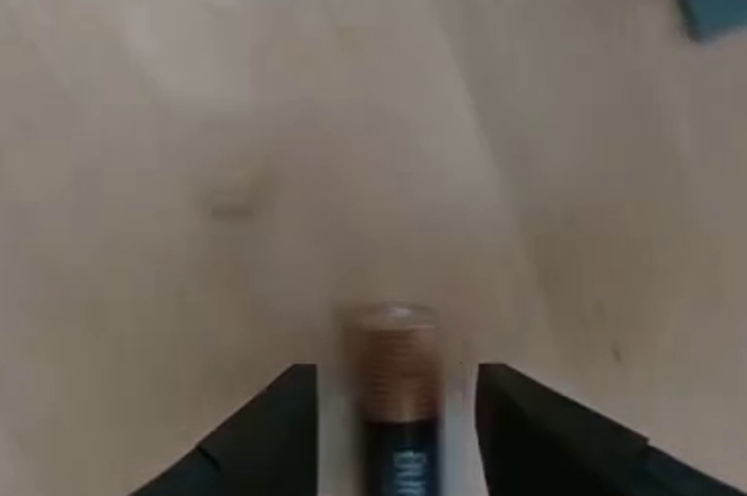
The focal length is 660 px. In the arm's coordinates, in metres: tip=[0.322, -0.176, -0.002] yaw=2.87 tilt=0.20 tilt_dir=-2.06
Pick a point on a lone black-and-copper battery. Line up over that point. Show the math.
Lone black-and-copper battery: at (395, 456)
Where the gripper would land: (398, 389)
Offset right in the image: about -0.002 m
Offset up in the image: about -0.009 m
Image right, in the arm's axes = (cos(yaw), sin(yaw)) = (cos(2.87), sin(2.87)) = (-0.963, 0.268)
Image up, in the arm's axes = (-sin(yaw), cos(yaw)) = (-0.268, -0.963)
Move = offset right * image right + offset up * image up = -0.002 * (-0.963, 0.268) + (-0.009) * (-0.268, -0.963) = (0.004, 0.008) m
New position = tip + move = (0.322, -0.176) + (0.004, 0.008) = (0.326, -0.168) m
Distance to move = sqrt(0.004^2 + 0.008^2) = 0.009 m
Lined up already (within 0.02 m)? 0.009 < 0.02, so yes
